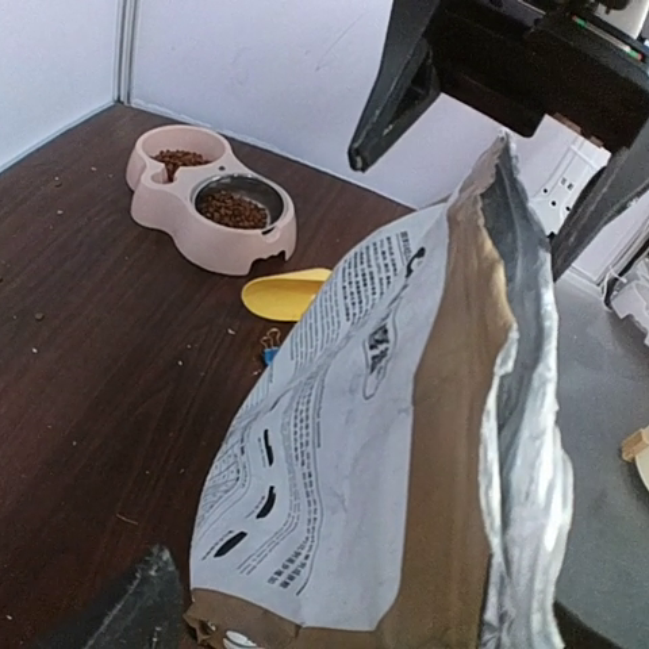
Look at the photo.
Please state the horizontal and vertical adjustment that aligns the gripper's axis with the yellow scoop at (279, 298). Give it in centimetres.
Left: 4.7 cm / down: 7.0 cm

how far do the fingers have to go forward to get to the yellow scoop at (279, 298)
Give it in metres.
0.385 m

